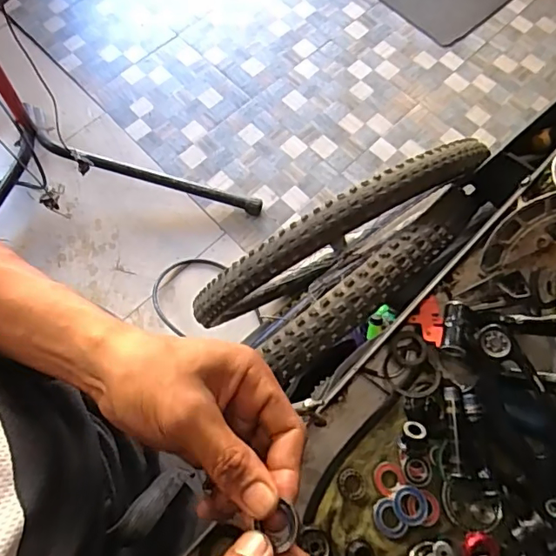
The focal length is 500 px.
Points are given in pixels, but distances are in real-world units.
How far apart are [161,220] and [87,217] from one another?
0.745 feet

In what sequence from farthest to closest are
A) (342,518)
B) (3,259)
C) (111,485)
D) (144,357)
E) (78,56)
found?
1. (78,56)
2. (342,518)
3. (111,485)
4. (3,259)
5. (144,357)

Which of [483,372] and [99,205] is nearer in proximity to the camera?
[483,372]

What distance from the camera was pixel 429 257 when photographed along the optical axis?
77.8 cm

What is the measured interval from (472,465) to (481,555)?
6.8 cm

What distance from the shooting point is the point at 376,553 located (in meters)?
0.483

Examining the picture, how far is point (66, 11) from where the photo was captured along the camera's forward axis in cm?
165.5

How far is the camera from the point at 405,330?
545 millimetres

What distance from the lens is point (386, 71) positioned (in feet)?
5.470

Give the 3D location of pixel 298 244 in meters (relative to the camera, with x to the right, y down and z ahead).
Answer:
(0.028, -0.059, 0.785)

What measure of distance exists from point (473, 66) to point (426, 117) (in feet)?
0.891

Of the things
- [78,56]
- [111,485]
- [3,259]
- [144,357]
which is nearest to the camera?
[144,357]

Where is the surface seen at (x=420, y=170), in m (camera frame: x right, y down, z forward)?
(0.221, -0.174, 0.793)

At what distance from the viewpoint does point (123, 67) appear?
1594mm

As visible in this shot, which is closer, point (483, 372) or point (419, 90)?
point (483, 372)

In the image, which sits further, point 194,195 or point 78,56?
point 78,56

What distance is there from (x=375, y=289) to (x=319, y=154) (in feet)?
3.070

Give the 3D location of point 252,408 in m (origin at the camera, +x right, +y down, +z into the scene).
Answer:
(-0.016, 0.072, 0.303)

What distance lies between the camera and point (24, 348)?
32.9 centimetres

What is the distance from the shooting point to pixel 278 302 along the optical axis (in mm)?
1381

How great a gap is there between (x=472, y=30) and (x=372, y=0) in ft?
1.204

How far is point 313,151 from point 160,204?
20.57 inches

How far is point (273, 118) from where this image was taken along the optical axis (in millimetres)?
1605
